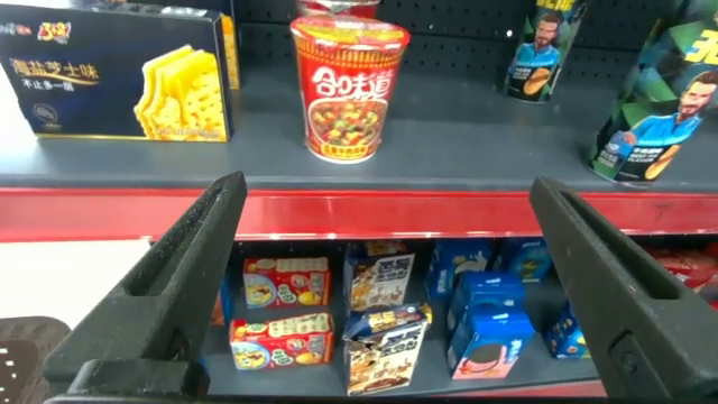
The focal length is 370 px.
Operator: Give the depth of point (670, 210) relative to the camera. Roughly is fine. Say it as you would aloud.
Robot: thirty-seven centimetres
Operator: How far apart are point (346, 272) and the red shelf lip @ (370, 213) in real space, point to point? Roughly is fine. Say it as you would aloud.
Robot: thirty-four centimetres
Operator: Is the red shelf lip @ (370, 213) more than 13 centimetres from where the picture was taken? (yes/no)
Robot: yes
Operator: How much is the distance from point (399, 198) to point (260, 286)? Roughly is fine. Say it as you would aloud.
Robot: forty-one centimetres
